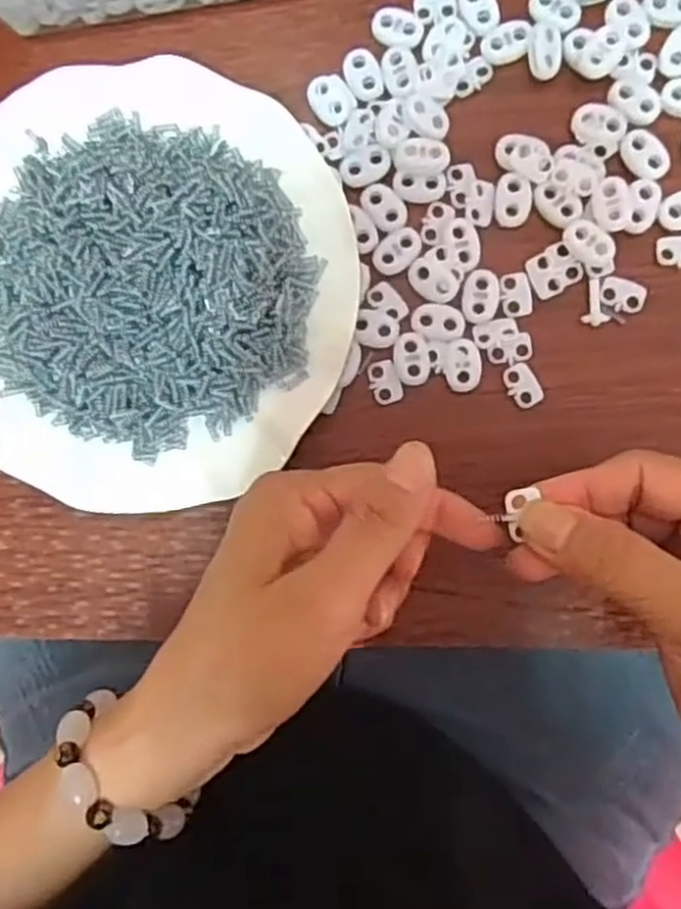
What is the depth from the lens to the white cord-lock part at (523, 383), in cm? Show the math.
Edge pixels: (512, 364), (533, 407)
Physical size parallel to the image plane ~ 2.0 cm
Size in the image = sqrt((533 - 512)**2 + (407 - 364)**2) = 48 px
Focal length ~ 770 px
Depth = focal length * physical size / size in the image = 770 * 2.0 / 48 = 32.1 cm
